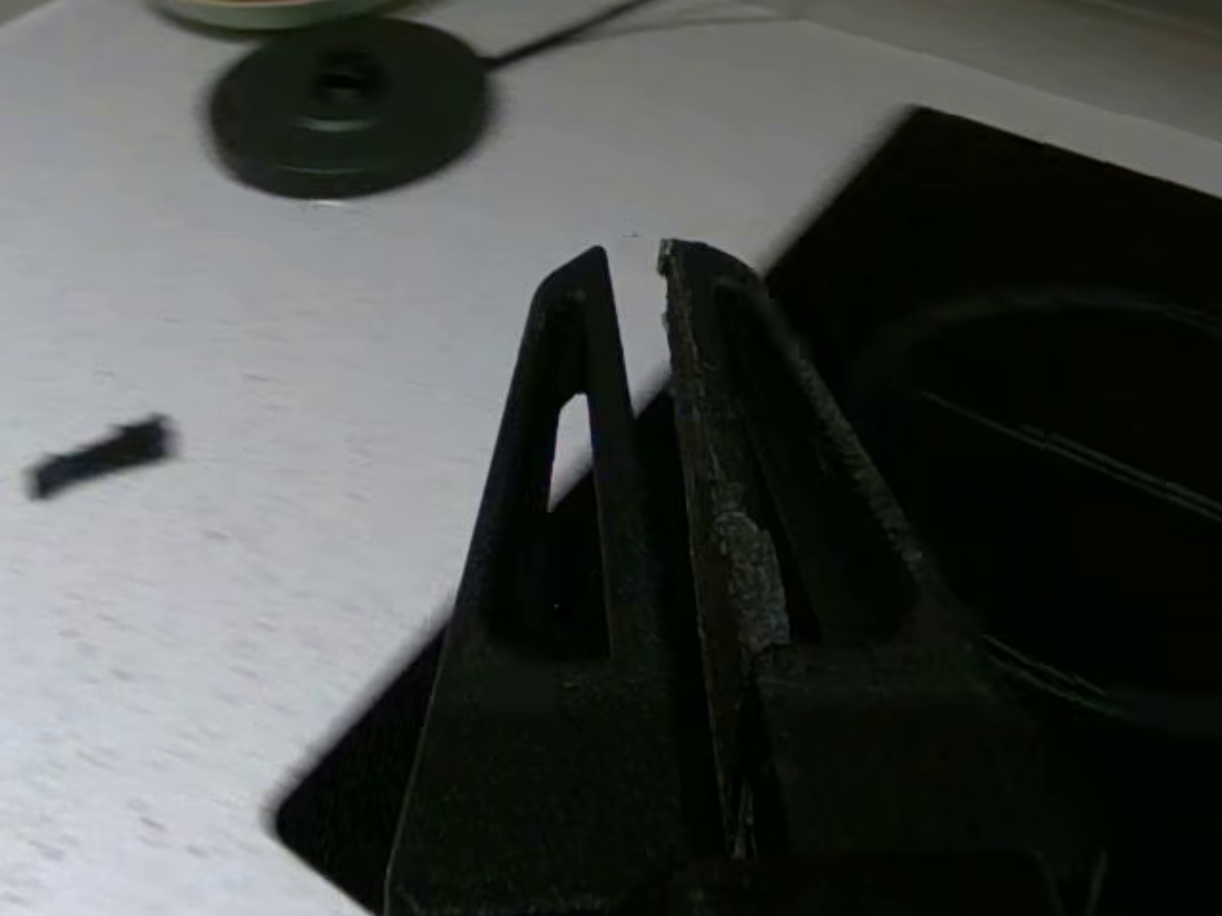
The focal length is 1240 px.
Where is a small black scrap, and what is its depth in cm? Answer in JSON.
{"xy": [142, 440], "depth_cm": 43.4}
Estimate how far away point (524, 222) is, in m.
0.520
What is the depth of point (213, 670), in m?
0.366
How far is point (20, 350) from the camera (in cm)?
47.4
